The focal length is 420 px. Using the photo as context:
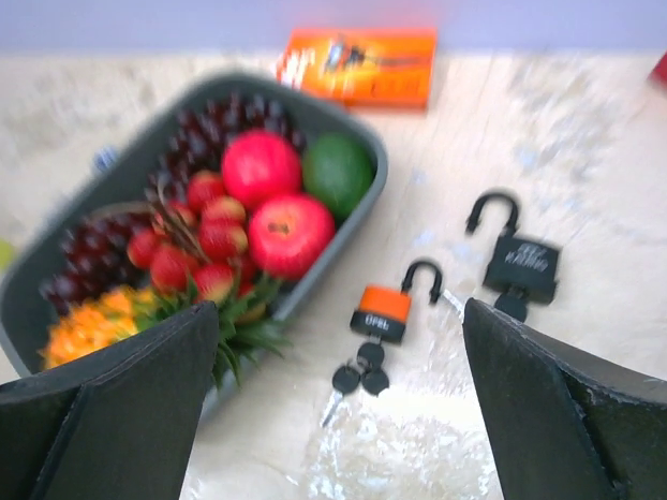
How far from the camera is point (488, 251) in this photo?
1.256 ft

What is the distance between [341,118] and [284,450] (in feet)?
0.973

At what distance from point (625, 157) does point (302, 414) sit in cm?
38.5

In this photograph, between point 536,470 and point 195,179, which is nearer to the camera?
point 536,470

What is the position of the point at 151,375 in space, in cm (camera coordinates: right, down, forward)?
(-4.2, 2.9, 9.8)

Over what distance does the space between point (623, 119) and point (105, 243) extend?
51.8cm

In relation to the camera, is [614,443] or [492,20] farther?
[492,20]

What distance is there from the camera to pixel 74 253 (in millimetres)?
378

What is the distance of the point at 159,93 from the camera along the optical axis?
556mm

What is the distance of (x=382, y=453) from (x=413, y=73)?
380 millimetres

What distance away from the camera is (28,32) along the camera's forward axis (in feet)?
2.020

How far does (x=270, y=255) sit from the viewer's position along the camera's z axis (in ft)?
1.135

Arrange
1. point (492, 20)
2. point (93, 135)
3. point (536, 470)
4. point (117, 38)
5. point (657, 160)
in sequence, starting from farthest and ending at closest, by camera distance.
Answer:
point (117, 38) → point (93, 135) → point (492, 20) → point (657, 160) → point (536, 470)

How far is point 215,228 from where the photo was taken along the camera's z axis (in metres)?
0.335

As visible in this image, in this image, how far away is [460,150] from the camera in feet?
1.426

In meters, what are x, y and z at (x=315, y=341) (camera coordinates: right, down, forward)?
(-0.016, 0.082, 0.376)

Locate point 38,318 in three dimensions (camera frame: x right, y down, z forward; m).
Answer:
(-0.283, 0.065, 0.405)

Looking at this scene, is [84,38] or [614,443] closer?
[614,443]

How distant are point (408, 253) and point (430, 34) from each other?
267mm

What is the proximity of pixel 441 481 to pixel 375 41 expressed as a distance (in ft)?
1.501

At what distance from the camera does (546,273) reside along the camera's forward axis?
0.338 meters

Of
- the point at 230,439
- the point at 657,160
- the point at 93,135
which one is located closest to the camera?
the point at 230,439

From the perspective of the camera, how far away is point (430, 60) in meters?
0.463
